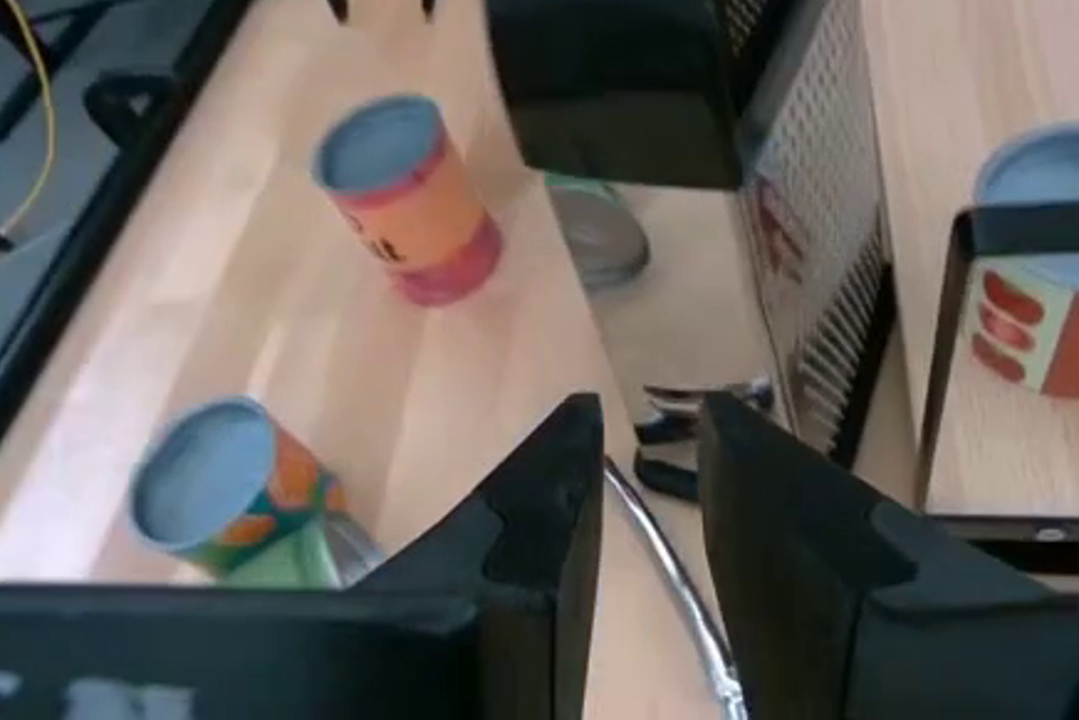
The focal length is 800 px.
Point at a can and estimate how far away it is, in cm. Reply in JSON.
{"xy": [392, 176], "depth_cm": 35.6}
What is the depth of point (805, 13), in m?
0.187
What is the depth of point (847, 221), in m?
0.257
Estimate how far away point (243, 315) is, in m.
0.445
